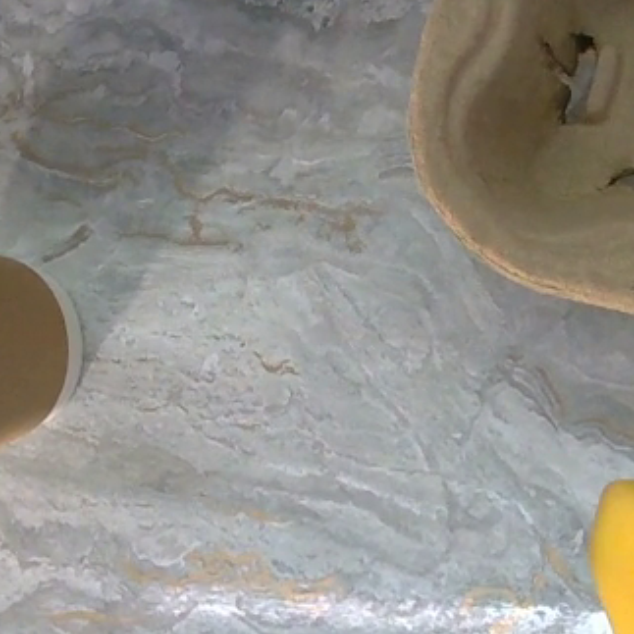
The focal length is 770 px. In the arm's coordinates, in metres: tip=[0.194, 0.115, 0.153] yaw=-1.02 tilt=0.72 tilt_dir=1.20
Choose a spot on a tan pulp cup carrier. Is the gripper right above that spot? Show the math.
Tan pulp cup carrier: pixel (623, 120)
Where the gripper would land: (448, 402)
Offset right in the picture ≈ 0.049 m
Offset up in the picture ≈ 0.070 m
Picture right, in the arm's axes = (cos(yaw), sin(yaw)) = (cos(-1.02), sin(-1.02)) = (0.523, -0.852)
Picture up, in the arm's axes = (-sin(yaw), cos(yaw)) = (0.852, 0.523)
Move = offset right · picture right + offset up · picture up = 0.049 · (0.523, -0.852) + 0.070 · (0.852, 0.523) = (0.085, -0.005) m
Target = tip + move = (0.194, 0.115) + (0.085, -0.005) = (0.279, 0.110) m
Length of the move = √(0.085² + (-0.005)²) = 0.085 m
Lined up (within 0.02 m)? 0.085 ≥ 0.02, so no
